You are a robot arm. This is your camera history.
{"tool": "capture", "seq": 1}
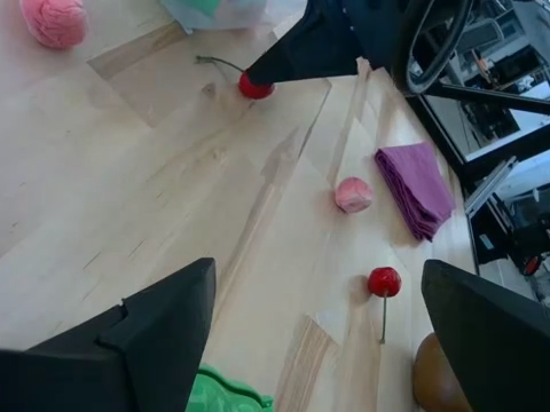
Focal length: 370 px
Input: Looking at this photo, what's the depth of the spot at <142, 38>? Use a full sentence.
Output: The spot at <142, 38> lies at roughly 22.6 centimeters from the camera.
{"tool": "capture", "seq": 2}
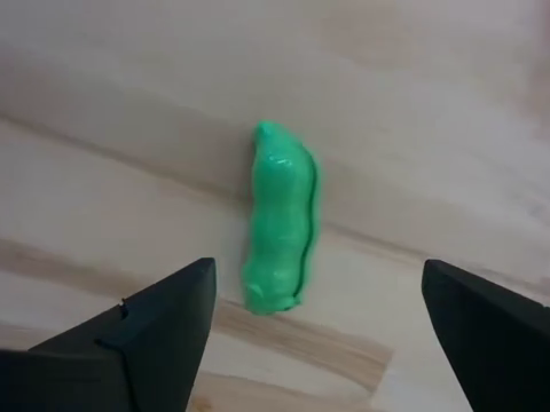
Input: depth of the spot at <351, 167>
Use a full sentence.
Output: The depth of the spot at <351, 167> is 19.2 centimeters.
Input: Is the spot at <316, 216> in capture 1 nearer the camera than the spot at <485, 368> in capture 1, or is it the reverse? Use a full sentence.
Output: Between the spot at <316, 216> in capture 1 and the spot at <485, 368> in capture 1, the one that comes first in depth is the spot at <485, 368> in capture 1.
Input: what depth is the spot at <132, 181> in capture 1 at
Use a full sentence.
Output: In camera coordinates, the spot at <132, 181> in capture 1 has a depth of 17.8 centimeters.
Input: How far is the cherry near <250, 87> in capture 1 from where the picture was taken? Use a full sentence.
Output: The distance from the camera to the cherry near <250, 87> in capture 1 is 27.8 centimeters.
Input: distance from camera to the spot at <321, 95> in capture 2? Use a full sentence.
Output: The photo places the spot at <321, 95> in capture 2 at a depth of 18.1 centimeters.
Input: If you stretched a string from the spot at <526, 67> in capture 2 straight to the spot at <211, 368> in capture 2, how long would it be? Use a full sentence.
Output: The estimated distance from the spot at <211, 368> in capture 2 to the spot at <526, 67> in capture 2 is 23.8 centimeters.
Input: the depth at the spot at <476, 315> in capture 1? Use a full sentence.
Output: Along the camera's viewing axis, the spot at <476, 315> in capture 1 is 7.9 centimeters out.
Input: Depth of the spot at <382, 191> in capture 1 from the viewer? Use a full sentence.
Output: Measured from the camera, the spot at <382, 191> in capture 1 is 41.2 centimeters away.
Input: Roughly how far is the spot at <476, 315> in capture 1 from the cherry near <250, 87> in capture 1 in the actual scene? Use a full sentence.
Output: A string stretched from the spot at <476, 315> in capture 1 to the cherry near <250, 87> in capture 1 would measure 23.7 centimeters.
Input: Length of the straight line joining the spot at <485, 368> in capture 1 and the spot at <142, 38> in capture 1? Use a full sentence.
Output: The actual distance between the spot at <485, 368> in capture 1 and the spot at <142, 38> in capture 1 is close to 23.7 centimeters.
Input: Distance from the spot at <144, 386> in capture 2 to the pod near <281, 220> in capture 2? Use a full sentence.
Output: The distance separating the pod near <281, 220> in capture 2 and the spot at <144, 386> in capture 2 is roughly 11.3 centimeters.
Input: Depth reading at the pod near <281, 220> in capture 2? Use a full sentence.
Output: The pod near <281, 220> in capture 2 appears at a camera distance of 17.2 centimeters.
